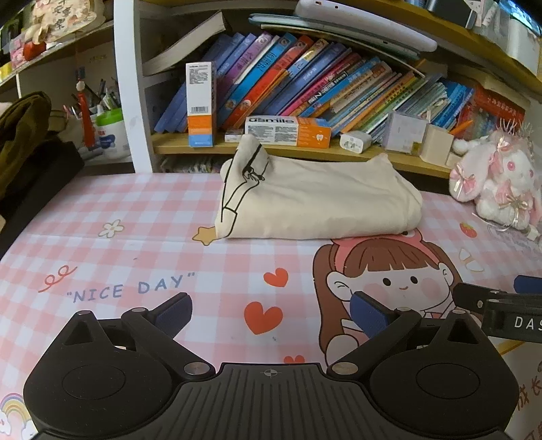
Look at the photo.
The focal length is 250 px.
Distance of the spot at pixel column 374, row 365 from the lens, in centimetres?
6.1

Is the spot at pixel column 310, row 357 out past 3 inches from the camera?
yes

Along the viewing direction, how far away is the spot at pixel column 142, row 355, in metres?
0.060

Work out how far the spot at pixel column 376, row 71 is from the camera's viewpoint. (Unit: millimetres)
369

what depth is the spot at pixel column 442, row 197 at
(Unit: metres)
0.397

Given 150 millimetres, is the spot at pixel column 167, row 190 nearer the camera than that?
no

